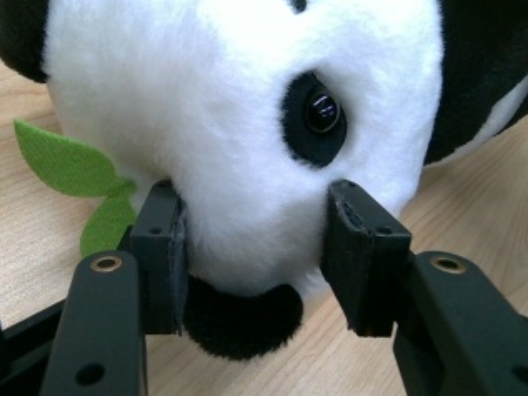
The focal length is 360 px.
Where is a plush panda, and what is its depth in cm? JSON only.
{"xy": [254, 100], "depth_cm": 8.7}
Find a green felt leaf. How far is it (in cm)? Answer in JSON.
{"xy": [75, 170], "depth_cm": 11.1}
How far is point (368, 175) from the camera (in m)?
0.10
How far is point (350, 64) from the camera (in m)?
0.09
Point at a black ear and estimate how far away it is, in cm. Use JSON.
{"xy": [17, 15], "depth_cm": 9.2}
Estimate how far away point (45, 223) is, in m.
0.14
